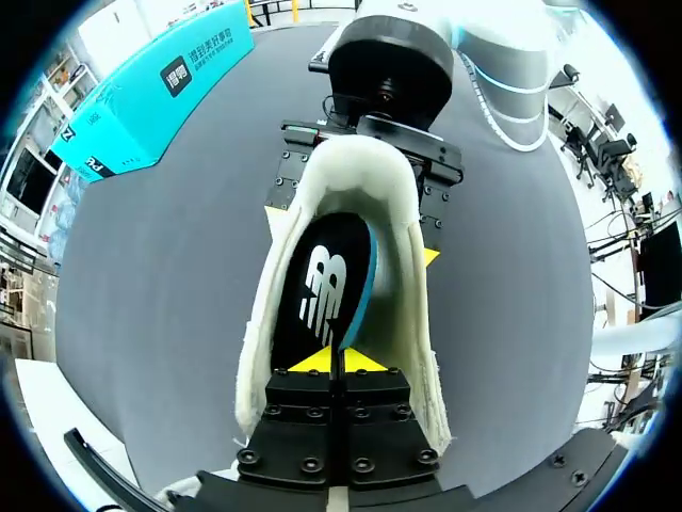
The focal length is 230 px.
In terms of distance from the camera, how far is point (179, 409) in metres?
0.142

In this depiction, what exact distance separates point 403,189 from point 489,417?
0.230 meters

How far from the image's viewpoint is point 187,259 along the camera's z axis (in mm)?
182

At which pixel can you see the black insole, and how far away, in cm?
[321, 299], 11.0 cm

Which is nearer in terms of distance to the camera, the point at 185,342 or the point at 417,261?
the point at 417,261

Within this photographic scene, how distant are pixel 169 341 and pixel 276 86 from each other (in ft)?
1.181

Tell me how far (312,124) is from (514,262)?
233mm

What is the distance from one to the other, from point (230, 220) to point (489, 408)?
1.024 ft

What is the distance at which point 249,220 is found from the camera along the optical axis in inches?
7.60

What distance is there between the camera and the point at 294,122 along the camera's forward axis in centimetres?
14.0

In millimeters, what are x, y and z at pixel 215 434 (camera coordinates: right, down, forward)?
(-114, 161, 139)

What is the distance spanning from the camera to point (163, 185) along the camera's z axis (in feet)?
0.680

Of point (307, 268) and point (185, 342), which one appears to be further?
point (185, 342)

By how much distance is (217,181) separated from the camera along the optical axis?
0.206 m

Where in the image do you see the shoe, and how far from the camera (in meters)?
[352,181], 0.091 meters

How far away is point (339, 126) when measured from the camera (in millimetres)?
143

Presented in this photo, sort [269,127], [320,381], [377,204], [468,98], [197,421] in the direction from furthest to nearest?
1. [468,98]
2. [269,127]
3. [197,421]
4. [377,204]
5. [320,381]

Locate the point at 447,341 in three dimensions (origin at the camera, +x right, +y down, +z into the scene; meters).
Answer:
(0.091, 0.068, 0.167)

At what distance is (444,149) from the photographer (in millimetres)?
127
